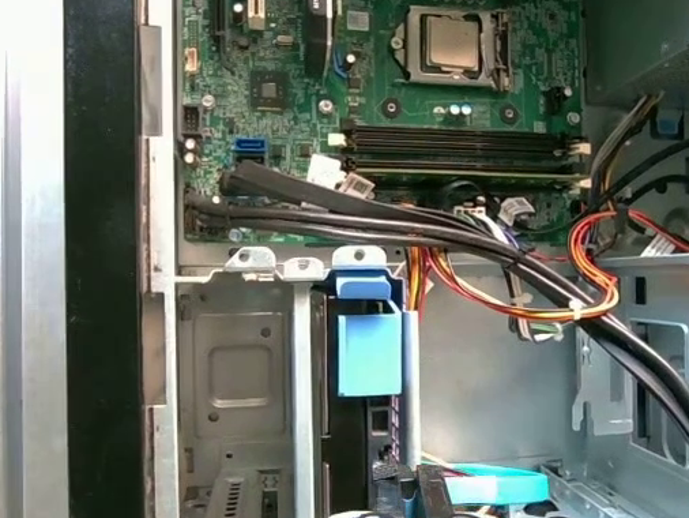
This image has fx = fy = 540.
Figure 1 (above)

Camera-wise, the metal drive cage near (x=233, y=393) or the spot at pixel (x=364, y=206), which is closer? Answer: That would be the spot at pixel (x=364, y=206).
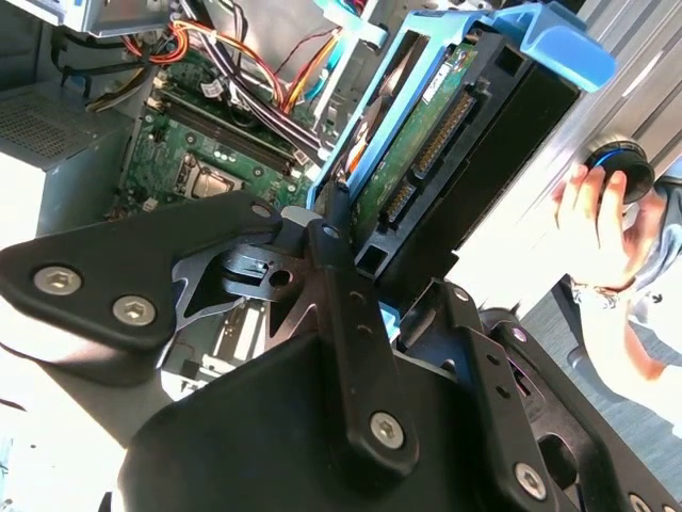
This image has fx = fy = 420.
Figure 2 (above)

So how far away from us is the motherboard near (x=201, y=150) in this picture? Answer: Approximately 43.3 cm.
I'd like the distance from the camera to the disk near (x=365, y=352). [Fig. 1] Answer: 17.2 cm.
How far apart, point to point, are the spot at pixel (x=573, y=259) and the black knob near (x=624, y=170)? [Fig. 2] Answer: It comes to 11.6 cm.
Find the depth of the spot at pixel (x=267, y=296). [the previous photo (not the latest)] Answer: Estimated at 32.0 cm.
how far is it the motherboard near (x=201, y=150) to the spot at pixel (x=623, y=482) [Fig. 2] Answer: Roughly 43.1 cm in a straight line.
